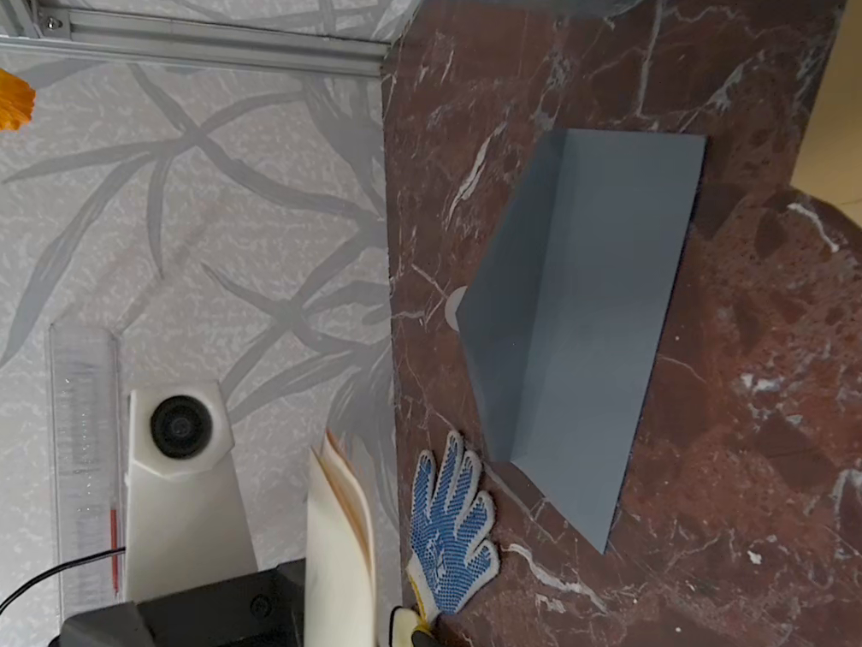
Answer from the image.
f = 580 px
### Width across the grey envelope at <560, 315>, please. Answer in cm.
12.5 cm

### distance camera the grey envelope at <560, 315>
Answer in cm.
37.9 cm

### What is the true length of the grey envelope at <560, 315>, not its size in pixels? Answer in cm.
21.6 cm

